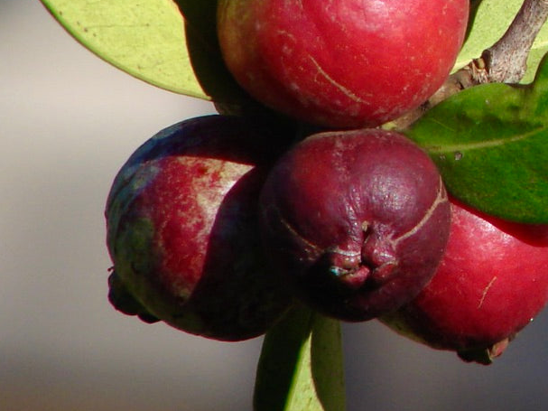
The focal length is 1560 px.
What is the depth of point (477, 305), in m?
0.184
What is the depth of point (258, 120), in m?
0.192
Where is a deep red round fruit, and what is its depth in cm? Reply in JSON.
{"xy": [342, 1], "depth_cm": 17.4}
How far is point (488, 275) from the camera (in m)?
0.182
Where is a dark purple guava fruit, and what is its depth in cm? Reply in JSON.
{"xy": [196, 228], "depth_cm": 18.0}
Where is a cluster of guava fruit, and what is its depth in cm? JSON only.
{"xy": [325, 143], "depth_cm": 17.6}
